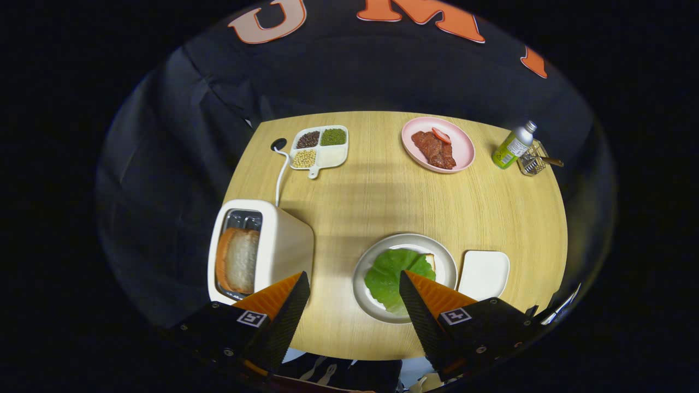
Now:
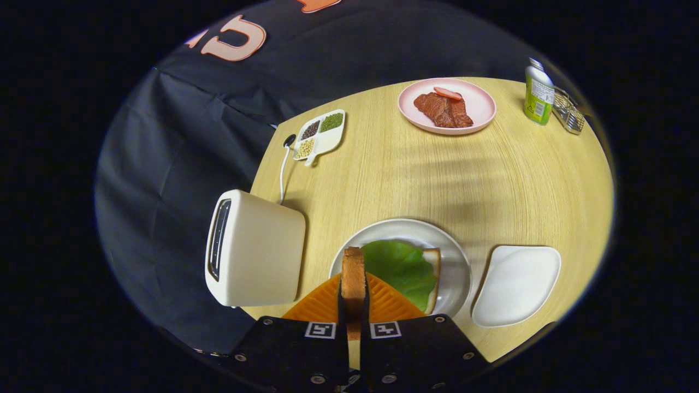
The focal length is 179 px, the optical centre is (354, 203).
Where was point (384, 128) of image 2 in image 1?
[385, 155]
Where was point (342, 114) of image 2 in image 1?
[344, 132]
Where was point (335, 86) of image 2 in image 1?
[330, 97]
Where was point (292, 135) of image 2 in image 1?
[282, 139]
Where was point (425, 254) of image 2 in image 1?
[426, 258]
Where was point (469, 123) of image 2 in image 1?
[454, 165]
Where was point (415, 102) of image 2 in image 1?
[413, 137]
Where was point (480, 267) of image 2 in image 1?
[457, 265]
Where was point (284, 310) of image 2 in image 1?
hidden
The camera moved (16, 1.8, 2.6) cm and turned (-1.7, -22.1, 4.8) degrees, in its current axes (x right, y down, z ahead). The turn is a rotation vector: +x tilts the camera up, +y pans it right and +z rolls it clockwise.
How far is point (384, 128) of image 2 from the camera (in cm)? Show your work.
Same point in image 1: (385, 155)
Lens distortion: too large to triangulate
Depth: about 35.2 cm
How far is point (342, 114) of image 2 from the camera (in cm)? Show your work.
Same point in image 1: (344, 132)
Lens distortion: too large to triangulate
Depth: about 41.7 cm
